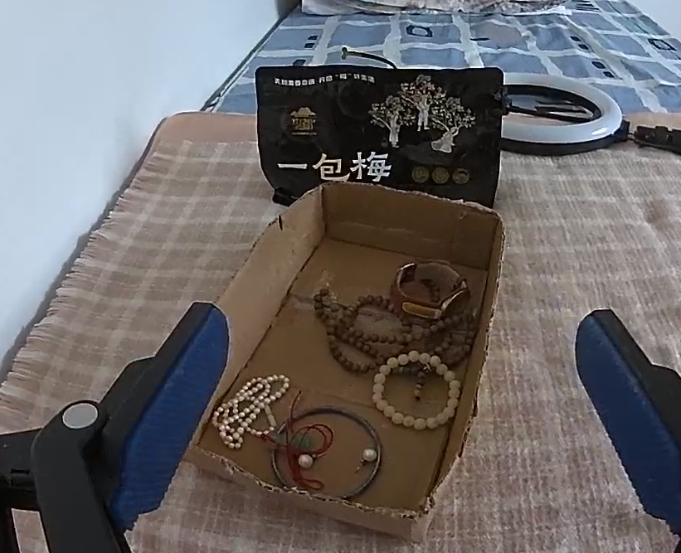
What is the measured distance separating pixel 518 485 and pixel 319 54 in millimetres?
864

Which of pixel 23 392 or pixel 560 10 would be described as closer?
pixel 23 392

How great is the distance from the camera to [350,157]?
48.4 centimetres

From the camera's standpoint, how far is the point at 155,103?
25.07 inches

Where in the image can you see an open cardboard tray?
(482,316)

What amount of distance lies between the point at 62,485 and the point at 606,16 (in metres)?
1.453

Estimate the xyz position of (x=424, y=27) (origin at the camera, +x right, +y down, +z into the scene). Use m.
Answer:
(0.180, -0.545, 1.020)

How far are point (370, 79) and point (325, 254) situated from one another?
0.164m

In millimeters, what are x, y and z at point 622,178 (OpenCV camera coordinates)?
(324, -103, 517)

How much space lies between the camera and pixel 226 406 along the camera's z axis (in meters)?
0.341

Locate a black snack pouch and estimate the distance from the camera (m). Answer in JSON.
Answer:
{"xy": [383, 138], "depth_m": 0.472}

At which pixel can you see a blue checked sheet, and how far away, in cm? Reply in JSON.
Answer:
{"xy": [527, 41], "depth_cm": 92.7}

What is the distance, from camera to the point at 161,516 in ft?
0.957

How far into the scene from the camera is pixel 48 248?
0.451 meters

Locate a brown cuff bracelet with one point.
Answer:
(428,288)

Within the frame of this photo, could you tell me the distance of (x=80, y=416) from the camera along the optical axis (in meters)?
0.082

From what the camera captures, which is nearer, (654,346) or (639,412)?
(639,412)

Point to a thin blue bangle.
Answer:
(329, 453)

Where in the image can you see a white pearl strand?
(253, 403)

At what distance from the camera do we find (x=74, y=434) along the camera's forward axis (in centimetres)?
7.9

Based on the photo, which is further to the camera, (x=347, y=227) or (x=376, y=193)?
(x=347, y=227)

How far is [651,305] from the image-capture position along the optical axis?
1.243ft

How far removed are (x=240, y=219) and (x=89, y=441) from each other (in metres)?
0.447
